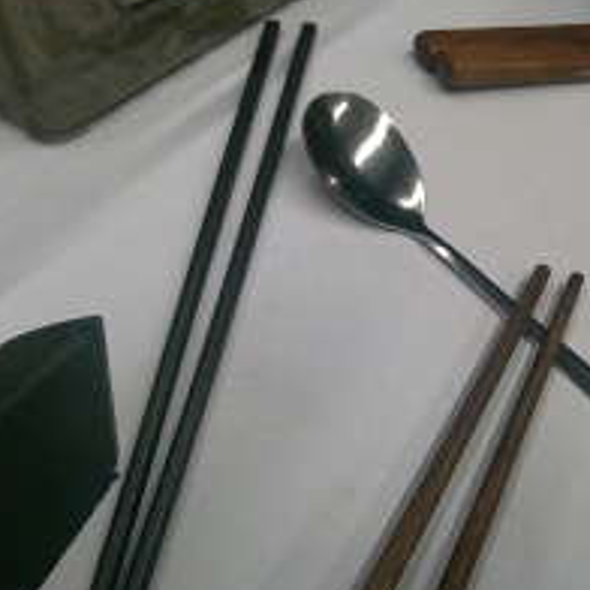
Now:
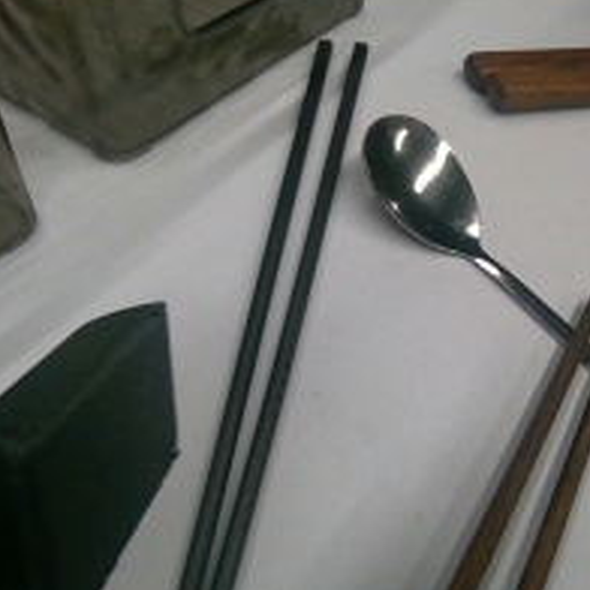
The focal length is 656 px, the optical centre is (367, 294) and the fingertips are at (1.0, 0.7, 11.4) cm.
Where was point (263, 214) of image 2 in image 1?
[202, 194]
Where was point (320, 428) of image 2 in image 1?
[251, 407]
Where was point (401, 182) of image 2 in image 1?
[341, 157]
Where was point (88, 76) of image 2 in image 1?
[16, 53]
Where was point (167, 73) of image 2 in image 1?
[103, 52]
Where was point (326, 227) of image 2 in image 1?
[266, 206]
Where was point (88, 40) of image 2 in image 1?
[12, 15]
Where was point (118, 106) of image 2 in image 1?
[54, 87]
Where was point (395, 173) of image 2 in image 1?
[334, 148]
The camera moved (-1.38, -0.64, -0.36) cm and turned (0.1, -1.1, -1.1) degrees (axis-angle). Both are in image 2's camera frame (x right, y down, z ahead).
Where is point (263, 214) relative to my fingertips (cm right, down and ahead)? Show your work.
Match in image 1: (202, 194)
Lens distortion: small
Without the rotation = (202, 194) rotated by (-0.1, 1.1, 1.1) degrees = (217, 193)
Disparity in x = 217 − 263 = -46 px
Pixels from centre = 217 − 367 = -150 px
Depth = (focal length × move right − pixels from centre × move ahead) / disparity = (656 × (-1.38) − (-150) × (-0.36)) / (-46) = (-905.28 − 54) / (-46) = -959.28 / (-46) = 20.9 cm
Right of the camera = (x − centre x) × depth / focal length = (263 − 367) × 20.9 / 656 = -3.3 cm
Down from the camera = (y − centre y) × depth / focal length = (214 − 294) × 20.9 / 656 = -2.5 cm
Offset = (right, down, depth) − fingertips = (-3.3, -2.5, 20.9) − (1.0, 0.7, 11.4) = (-4.3, -3.2, 9.5) cm
Between the fingers? no
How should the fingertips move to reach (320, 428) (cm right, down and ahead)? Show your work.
Match in image 1: (251, 407)
Lens distortion: small
Without the rotation = (251, 407) rotated by (-0.1, 1.1, 1.1) degrees = (262, 406)
Disparity in x = 262 − 320 = -58 px
Pixels from centre = 262 − 367 = -105 px
Depth = (focal length × move right − pixels from centre × move ahead) / disparity = (656 × (-1.38) − (-105) × (-0.36)) / (-58) = (-905.28 − 37.8) / (-58) = -943.08 / (-58) = 16.3 cm
Right of the camera = (x − centre x) × depth / focal length = (320 − 367) × 16.3 / 656 = -1.2 cm
Down from the camera = (y − centre y) × depth / focal length = (428 − 294) × 16.3 / 656 = 3.3 cm
Offset = (right, down, depth) − fingertips = (-1.2, 3.3, 16.3) − (1.0, 0.7, 11.4) = (-2.2, 2.6, 4.9) cm
Between the fingers? no
